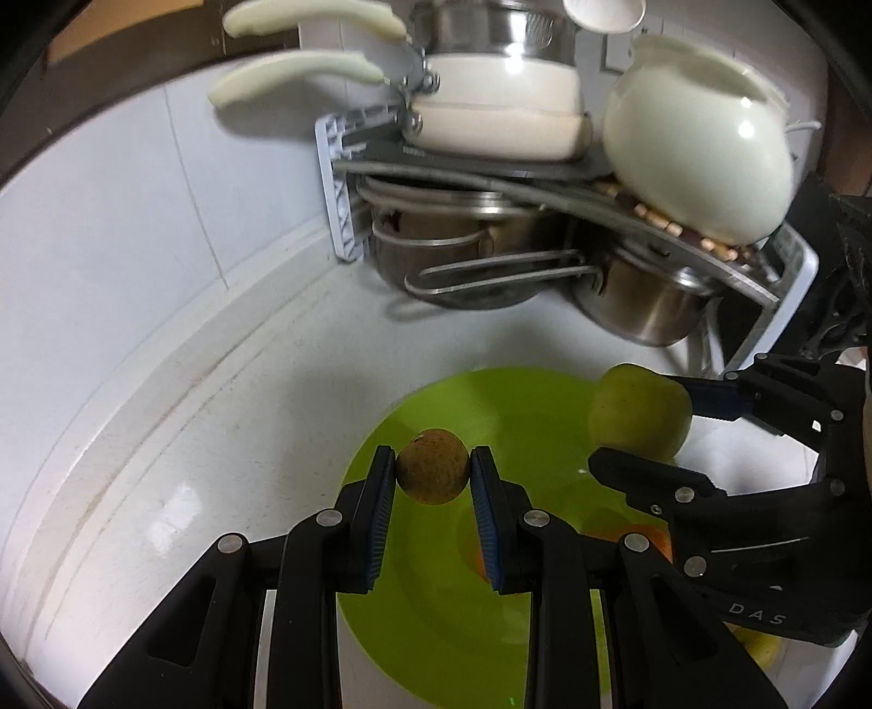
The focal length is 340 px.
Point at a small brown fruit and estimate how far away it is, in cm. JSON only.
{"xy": [434, 461], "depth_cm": 11.1}
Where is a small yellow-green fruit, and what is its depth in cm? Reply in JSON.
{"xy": [640, 414], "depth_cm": 11.1}
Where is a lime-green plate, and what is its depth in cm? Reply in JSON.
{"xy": [434, 626], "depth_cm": 13.6}
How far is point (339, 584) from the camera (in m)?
0.064
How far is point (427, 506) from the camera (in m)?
0.184
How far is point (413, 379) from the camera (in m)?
0.252
